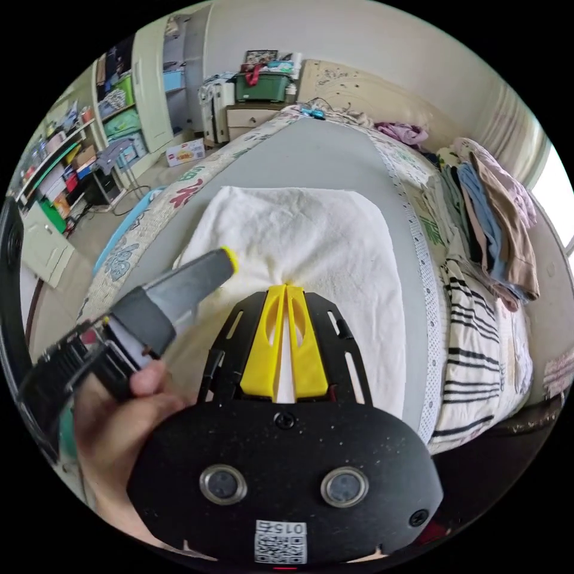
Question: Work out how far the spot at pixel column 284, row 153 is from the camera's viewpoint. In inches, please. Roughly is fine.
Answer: 19 in

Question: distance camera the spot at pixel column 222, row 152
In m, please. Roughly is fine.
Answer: 0.52 m

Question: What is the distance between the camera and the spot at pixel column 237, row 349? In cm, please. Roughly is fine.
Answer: 7 cm

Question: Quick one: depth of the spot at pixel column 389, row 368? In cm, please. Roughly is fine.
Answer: 17 cm

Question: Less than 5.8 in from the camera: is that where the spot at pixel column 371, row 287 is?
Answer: No

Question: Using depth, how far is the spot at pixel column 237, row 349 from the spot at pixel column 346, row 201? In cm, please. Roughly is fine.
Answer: 26 cm

